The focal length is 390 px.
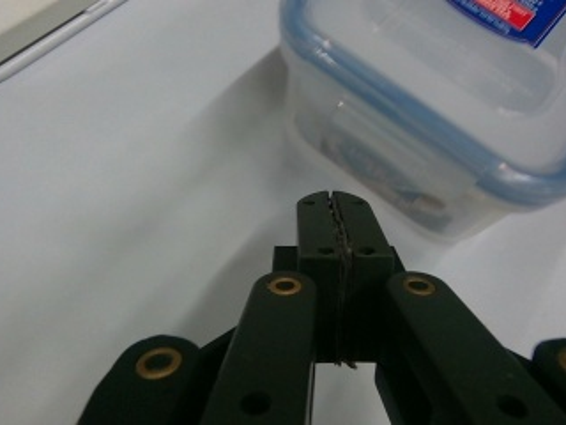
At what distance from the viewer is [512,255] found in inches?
5.20

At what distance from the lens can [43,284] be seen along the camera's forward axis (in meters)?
0.117

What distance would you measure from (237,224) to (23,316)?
0.068 m

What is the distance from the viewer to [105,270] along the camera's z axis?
0.396 feet

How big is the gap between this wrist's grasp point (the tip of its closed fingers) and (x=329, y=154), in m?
0.037

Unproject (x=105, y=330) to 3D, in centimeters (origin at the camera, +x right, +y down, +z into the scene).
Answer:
(-5.2, 3.4, 11.3)

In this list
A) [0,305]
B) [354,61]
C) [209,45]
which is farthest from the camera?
[209,45]

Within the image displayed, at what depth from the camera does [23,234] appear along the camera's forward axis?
12.3cm

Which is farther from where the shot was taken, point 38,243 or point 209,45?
point 209,45

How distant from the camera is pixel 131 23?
163mm

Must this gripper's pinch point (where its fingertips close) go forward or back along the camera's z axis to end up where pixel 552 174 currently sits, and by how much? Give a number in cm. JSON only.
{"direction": "back", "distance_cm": 2.6}

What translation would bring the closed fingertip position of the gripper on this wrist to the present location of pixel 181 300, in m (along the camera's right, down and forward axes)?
(-0.044, 0.019, 0.005)

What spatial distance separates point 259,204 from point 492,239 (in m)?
0.084

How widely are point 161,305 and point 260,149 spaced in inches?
2.52

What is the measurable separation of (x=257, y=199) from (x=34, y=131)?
8.3cm

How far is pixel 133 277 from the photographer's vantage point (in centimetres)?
12.0

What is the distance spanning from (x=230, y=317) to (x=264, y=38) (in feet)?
0.387

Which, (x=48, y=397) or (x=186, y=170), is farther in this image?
(x=186, y=170)

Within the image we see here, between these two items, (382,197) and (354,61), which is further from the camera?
(382,197)

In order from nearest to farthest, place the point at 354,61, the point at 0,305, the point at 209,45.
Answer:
the point at 354,61 < the point at 0,305 < the point at 209,45

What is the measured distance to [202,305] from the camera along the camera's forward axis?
0.118 metres

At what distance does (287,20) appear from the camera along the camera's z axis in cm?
9.9

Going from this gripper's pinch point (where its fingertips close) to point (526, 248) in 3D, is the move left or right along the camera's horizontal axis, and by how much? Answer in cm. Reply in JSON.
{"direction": "right", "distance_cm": 7.4}

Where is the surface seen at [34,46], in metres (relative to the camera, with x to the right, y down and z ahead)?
(-0.094, -0.063, 0.148)

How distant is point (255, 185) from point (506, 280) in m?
0.093

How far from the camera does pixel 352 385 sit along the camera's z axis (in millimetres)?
112

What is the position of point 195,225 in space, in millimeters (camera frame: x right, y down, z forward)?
(-29, 4, 129)
